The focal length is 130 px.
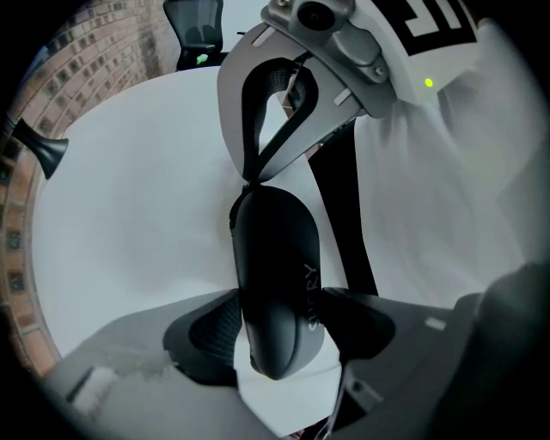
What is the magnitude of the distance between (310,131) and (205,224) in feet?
0.383

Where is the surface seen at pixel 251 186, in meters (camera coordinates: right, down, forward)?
(-0.023, -0.032, 0.111)

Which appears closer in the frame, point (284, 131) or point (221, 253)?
point (284, 131)

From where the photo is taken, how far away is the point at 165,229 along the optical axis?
101 millimetres

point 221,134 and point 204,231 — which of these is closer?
point 204,231

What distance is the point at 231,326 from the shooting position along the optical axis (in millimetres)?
83

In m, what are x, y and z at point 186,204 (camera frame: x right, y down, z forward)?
(-0.089, -0.017, 0.111)

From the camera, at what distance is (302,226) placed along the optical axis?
10.3 centimetres

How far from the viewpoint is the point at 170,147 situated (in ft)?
0.369

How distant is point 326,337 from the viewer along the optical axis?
0.127 metres

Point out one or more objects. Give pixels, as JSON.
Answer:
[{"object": "black glasses case", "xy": [276, 275]}]

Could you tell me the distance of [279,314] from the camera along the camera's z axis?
0.267 ft

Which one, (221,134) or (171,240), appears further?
(221,134)

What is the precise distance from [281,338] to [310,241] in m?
0.078

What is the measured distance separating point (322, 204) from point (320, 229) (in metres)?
0.032

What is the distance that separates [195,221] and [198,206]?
1.5 cm

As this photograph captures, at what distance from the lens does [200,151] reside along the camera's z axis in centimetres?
12.3

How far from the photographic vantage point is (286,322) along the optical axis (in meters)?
0.080
